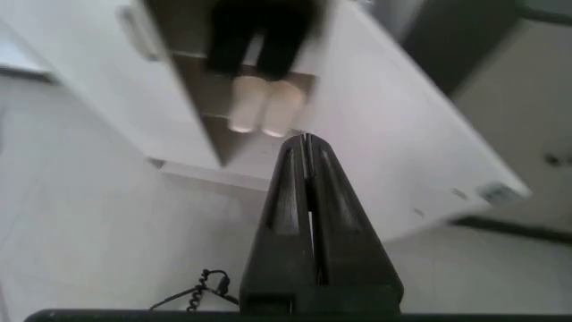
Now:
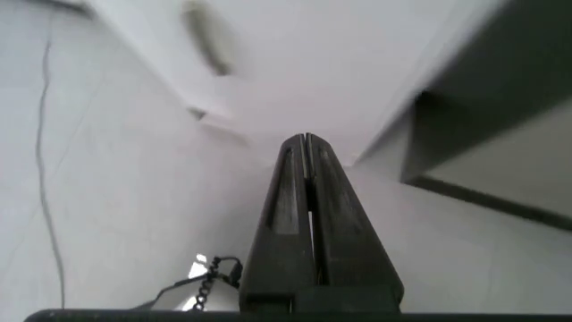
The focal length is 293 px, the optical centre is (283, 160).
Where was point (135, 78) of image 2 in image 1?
[94, 136]
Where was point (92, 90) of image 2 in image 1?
[49, 151]
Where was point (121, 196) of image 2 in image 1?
[81, 253]
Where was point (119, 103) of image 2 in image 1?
[78, 161]
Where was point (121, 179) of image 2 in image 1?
[81, 236]
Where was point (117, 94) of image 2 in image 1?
[76, 153]
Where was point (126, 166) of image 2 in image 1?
[86, 223]
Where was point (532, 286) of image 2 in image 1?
[472, 288]
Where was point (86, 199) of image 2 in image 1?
[41, 261]
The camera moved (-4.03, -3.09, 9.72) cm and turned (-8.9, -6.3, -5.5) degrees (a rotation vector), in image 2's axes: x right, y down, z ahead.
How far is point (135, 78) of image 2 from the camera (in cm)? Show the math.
In image 1: (94, 136)
Lens distortion: small
Without the rotation = (94, 136) rotated by (8.9, 6.3, 5.5) degrees = (137, 76)
Parallax in x = 137 - 135 = 2 px, too small to triangulate
Estimated depth ≈ 115.4 cm
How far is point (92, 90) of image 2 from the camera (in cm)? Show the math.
In image 1: (49, 151)
Lens distortion: small
Without the rotation = (49, 151) rotated by (8.9, 6.3, 5.5) degrees = (97, 87)
Parallax in x = 97 - 92 = 5 px, too small to triangulate
Estimated depth ≈ 116.0 cm
